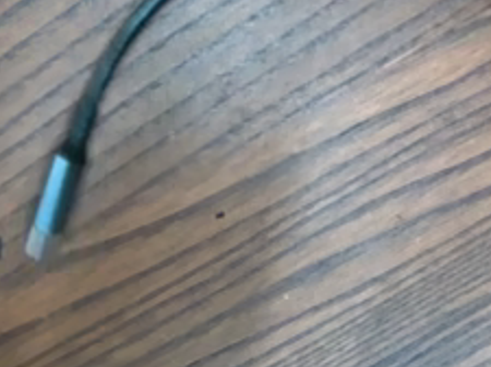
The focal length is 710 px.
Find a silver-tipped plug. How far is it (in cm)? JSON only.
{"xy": [57, 195], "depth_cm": 19.7}
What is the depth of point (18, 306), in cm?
19.8
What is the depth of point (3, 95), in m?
0.196
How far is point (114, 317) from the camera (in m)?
0.200
